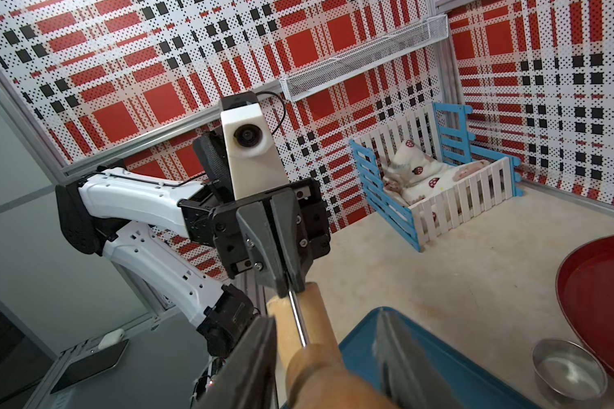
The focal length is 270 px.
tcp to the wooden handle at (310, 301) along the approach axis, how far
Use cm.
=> Ignoring sideways offset, the wooden handle at (310, 301) is ahead of the fingertips along the gripper's pointing direction by 7.8 centimetres.
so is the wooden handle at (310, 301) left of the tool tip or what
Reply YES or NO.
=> YES
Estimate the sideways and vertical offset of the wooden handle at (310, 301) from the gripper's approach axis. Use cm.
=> The alignment correction needed for the wooden handle at (310, 301) in the gripper frame is 1.0 centimetres left and 7.5 centimetres down.
